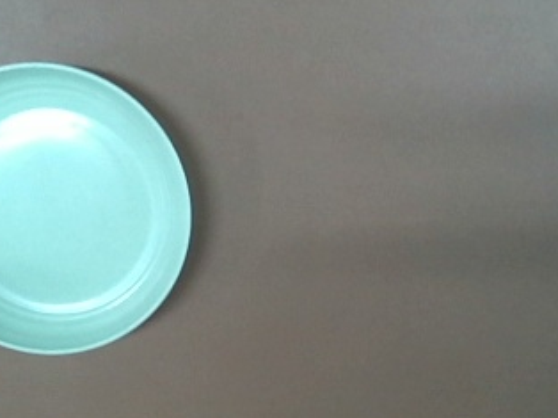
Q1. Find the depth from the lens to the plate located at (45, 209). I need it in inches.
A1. 18.6 inches

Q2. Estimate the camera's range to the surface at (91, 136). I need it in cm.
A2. 46.4 centimetres

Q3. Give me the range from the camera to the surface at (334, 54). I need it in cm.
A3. 46.6 centimetres

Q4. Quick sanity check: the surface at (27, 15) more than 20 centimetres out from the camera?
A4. yes

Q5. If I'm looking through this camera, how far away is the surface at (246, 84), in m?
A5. 0.467 metres

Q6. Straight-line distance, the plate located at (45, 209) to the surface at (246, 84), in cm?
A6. 16.4 centimetres

